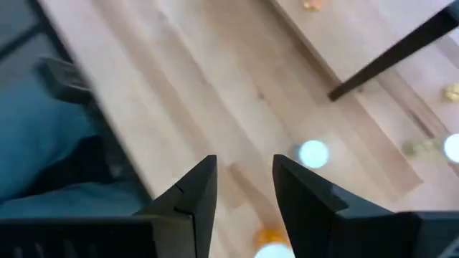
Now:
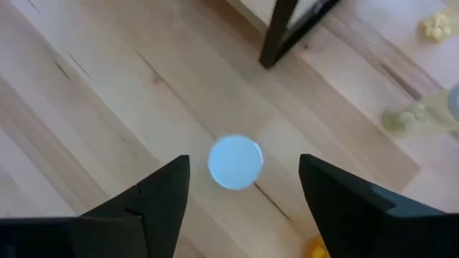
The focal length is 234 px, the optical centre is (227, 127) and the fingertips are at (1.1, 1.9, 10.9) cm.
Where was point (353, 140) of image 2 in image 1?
[380, 156]
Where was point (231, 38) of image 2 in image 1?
[312, 77]
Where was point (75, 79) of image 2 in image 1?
[209, 87]
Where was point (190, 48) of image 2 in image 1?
[285, 79]
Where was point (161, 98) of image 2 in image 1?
[261, 109]
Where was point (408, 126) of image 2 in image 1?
[419, 154]
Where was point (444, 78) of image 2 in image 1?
[452, 126]
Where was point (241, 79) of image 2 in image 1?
[315, 105]
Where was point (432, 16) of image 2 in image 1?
[452, 85]
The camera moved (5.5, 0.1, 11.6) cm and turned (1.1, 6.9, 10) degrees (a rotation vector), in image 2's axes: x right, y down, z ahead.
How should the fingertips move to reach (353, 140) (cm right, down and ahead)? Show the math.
Match in image 1: (380, 156)
Lens distortion: small
Without the rotation = (380, 156) rotated by (-1.1, -6.9, -10) degrees = (346, 136)
Parallax in x = 346 - 353 = -7 px, too small to triangulate
Estimated depth: about 17.1 cm
Right of the camera = (x - centre x) * depth / focal length = (353 - 227) * 17.1 / 234 = 9.2 cm
Down from the camera = (y - centre y) * depth / focal length = (140 - 127) * 17.1 / 234 = 1.0 cm
From the fingertips = (right, down, depth) - fingertips = (9.2, 1.0, 17.1) - (1.1, 1.9, 10.9) = (8.1, -0.9, 6.2) cm
Between the fingers? no
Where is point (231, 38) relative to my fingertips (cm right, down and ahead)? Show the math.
Match in image 1: (312, 77)
Lens distortion: small
Without the rotation = (312, 77) rotated by (-1.1, -6.9, -10) degrees = (272, 72)
Parallax in x = 272 - 231 = 41 px
Pixels from centre = 272 - 227 = 45 px
Depth = (focal length * move right - pixels from centre * move ahead) / parallax = (234 * 5.5 - 45 * 11.6) / 41 = (1287 - 522) / 41 = 765 / 41 = 18.7 cm
Right of the camera = (x - centre x) * depth / focal length = (231 - 227) * 18.7 / 234 = 0.3 cm
Down from the camera = (y - centre y) * depth / focal length = (38 - 127) * 18.7 / 234 = -7.1 cm
From the fingertips = (right, down, depth) - fingertips = (0.3, -7.1, 18.7) - (1.1, 1.9, 10.9) = (-0.8, -9.0, 7.8) cm
Between the fingers? no
